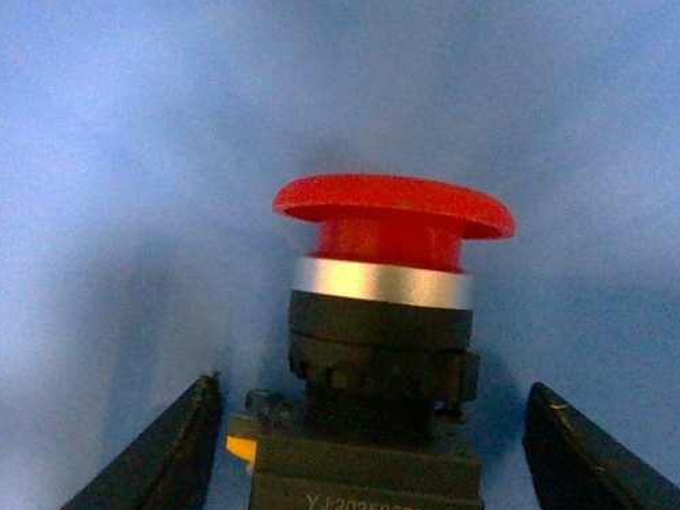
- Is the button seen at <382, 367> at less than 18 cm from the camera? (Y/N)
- Y
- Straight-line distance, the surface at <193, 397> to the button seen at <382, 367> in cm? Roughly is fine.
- ~3 cm
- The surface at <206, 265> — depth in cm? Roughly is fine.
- ~11 cm
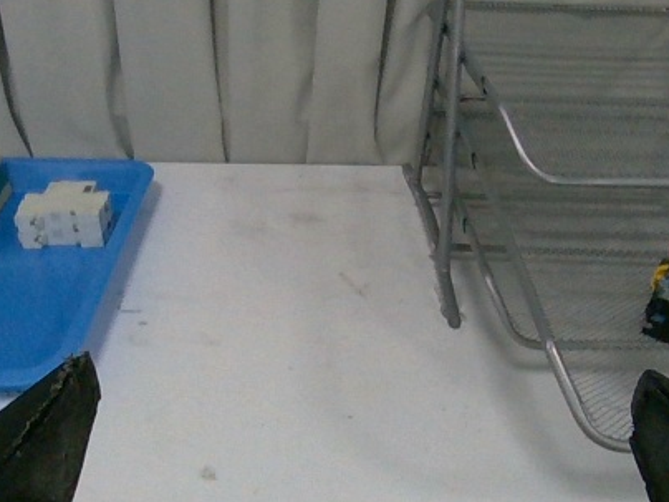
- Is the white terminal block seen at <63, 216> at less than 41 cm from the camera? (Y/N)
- N
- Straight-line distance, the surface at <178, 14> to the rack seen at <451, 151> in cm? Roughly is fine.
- ~31 cm
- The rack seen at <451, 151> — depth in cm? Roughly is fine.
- ~54 cm
